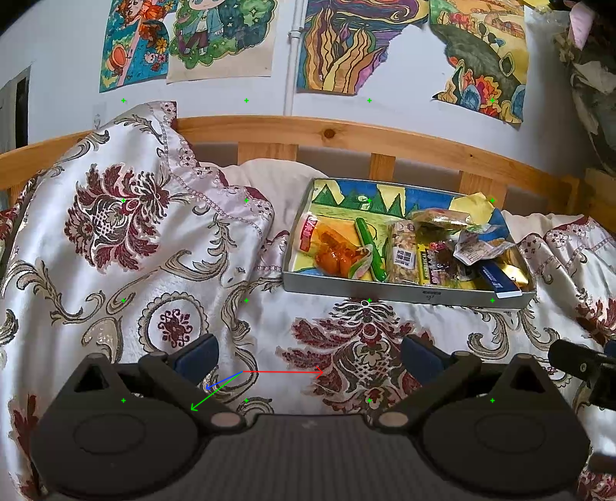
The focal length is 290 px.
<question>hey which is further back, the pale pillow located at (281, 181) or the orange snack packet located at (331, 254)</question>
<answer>the pale pillow</answer>
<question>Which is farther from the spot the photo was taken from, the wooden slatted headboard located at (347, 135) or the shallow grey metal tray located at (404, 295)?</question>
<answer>the wooden slatted headboard</answer>
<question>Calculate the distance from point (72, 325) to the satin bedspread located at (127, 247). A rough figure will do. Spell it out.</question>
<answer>thirteen centimetres</answer>
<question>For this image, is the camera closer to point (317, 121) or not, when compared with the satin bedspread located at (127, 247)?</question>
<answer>no</answer>
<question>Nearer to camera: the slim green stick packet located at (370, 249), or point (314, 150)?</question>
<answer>the slim green stick packet located at (370, 249)</answer>
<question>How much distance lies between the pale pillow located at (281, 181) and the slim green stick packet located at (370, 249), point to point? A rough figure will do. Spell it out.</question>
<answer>twenty-one centimetres</answer>
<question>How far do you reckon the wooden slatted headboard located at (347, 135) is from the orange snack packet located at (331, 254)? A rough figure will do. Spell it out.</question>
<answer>twenty-six centimetres</answer>
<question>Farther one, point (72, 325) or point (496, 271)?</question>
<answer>point (496, 271)</answer>
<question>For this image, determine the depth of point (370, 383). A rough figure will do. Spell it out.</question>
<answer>twenty-three centimetres</answer>
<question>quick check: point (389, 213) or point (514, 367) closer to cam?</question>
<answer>point (514, 367)</answer>
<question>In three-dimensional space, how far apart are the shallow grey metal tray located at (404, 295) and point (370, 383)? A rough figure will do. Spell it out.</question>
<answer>thirteen centimetres</answer>
